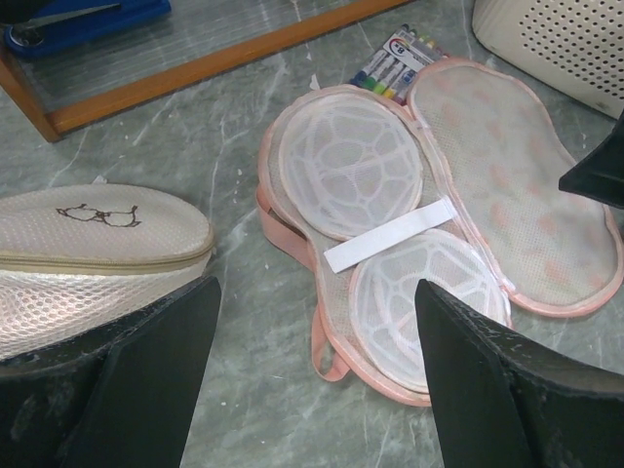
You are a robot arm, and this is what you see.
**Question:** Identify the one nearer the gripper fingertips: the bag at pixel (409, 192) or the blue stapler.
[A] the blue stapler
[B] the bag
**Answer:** B

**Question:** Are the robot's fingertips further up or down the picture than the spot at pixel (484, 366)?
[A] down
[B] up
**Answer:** B

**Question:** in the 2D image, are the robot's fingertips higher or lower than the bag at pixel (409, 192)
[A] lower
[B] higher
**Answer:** A

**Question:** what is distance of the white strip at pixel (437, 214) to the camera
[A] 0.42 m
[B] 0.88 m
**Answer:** A

